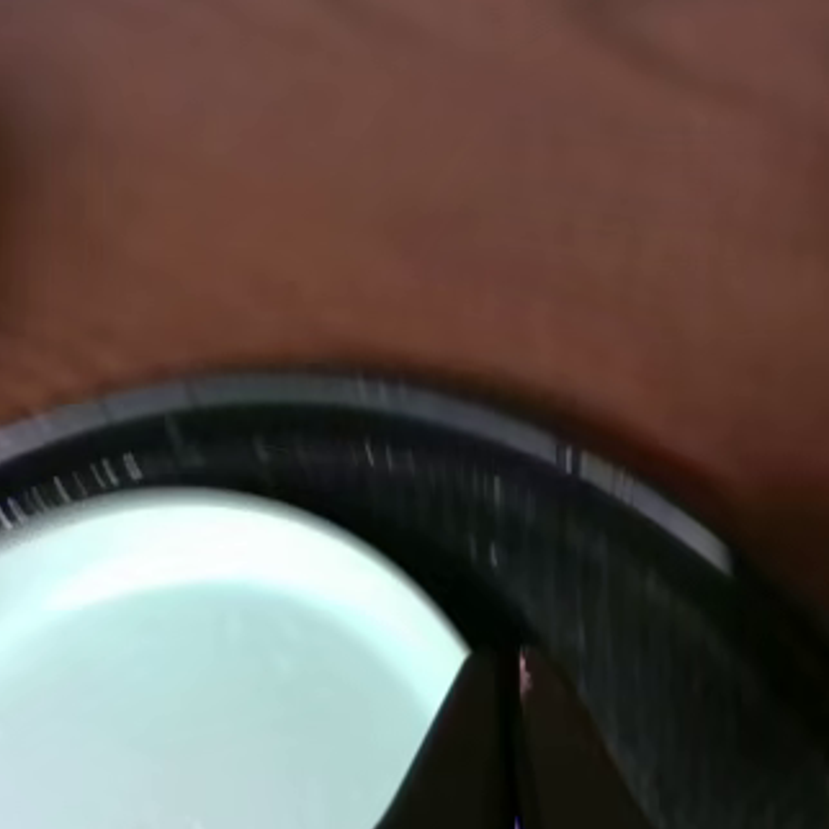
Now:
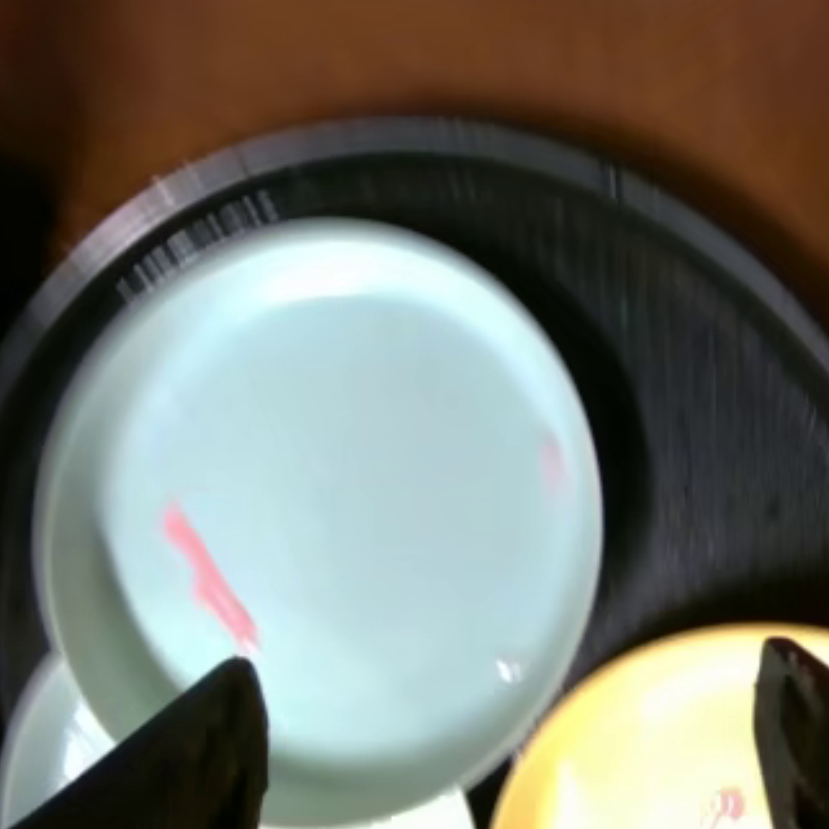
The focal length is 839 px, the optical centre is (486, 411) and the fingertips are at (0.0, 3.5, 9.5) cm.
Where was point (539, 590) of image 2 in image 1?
out of view
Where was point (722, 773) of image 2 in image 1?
out of view
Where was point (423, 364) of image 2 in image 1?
[281, 682]
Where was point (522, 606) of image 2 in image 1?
out of view
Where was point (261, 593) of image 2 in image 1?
out of view
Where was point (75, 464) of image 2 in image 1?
out of view
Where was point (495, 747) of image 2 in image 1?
out of view
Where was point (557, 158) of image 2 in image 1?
[501, 431]
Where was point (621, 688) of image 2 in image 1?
out of view
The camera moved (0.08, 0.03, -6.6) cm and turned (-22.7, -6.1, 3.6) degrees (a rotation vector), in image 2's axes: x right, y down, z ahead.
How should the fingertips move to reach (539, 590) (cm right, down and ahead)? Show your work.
In image 1: out of view, so can't triangulate
Estimated depth ≈ 27.0 cm
Right of the camera = (x − centre x) × depth ÷ focal length = (539 − 486) × 27.0 ÷ 839 = 1.7 cm
Down from the camera = (y − centre y) × depth ÷ focal length = (590 − 411) × 27.0 ÷ 839 = 5.8 cm
Offset = (right, down, depth) − fingertips = (1.7, 5.8, 27.0) − (0.0, 3.5, 9.5) = (1.7, 2.3, 17.5) cm
Would closing now pinch that exact spot? no
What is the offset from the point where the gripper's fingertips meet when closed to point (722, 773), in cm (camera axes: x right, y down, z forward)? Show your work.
In image 1: out of view, so can't triangulate
Estimated depth ≈ 25.0 cm
Right of the camera = (x − centre x) × depth ÷ focal length = (722 − 486) × 25.0 ÷ 839 = 7.0 cm
Down from the camera = (y − centre y) × depth ÷ focal length = (773 − 411) × 25.0 ÷ 839 = 10.8 cm
Offset = (right, down, depth) − fingertips = (7.0, 10.8, 25.0) − (0.0, 3.5, 9.5) = (7.0, 7.3, 15.5) cm
Would closing now pinch that exact spot? no
